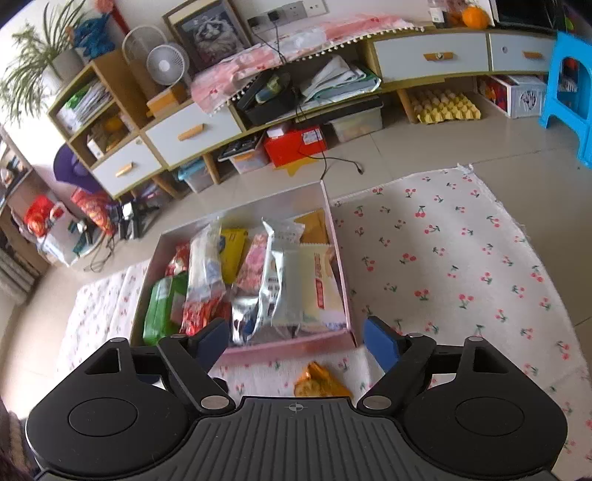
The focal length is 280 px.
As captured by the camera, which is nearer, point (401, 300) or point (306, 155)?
point (401, 300)

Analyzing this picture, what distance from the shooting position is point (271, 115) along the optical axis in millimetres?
894

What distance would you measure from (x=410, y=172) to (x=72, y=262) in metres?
2.010

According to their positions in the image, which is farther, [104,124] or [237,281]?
[104,124]

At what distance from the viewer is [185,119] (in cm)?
88.3

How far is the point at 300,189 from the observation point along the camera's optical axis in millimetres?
330

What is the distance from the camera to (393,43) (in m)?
0.674

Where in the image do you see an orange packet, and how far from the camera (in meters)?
(320,383), 0.217 meters

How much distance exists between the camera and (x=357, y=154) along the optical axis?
941mm

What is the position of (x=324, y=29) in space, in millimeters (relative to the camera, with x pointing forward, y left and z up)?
(706, -94, 768)

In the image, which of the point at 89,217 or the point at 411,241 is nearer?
the point at 411,241

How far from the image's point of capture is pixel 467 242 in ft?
0.804

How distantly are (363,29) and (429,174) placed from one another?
72.9 centimetres

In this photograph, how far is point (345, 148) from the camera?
0.991m

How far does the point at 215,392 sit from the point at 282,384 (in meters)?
0.196

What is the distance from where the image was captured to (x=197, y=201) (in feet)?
3.804

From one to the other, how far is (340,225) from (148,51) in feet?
3.789

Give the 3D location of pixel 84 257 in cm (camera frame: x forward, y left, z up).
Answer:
(137.4, 135.2, -1.3)
